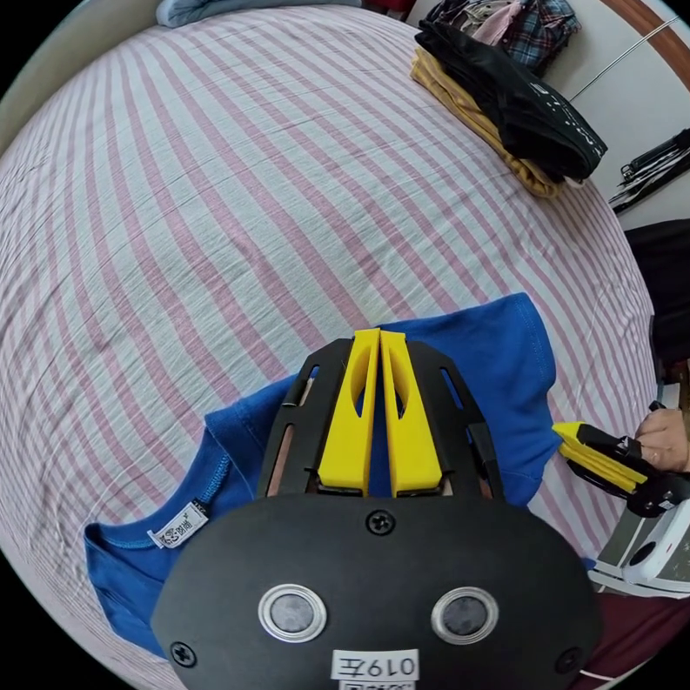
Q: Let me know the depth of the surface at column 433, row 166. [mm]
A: 233 mm.
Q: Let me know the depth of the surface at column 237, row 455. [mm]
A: 155 mm.
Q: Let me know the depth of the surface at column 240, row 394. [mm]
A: 179 mm.
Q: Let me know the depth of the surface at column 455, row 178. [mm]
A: 236 mm.
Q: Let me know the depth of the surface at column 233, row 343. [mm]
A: 181 mm.
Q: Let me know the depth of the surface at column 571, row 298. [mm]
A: 250 mm.
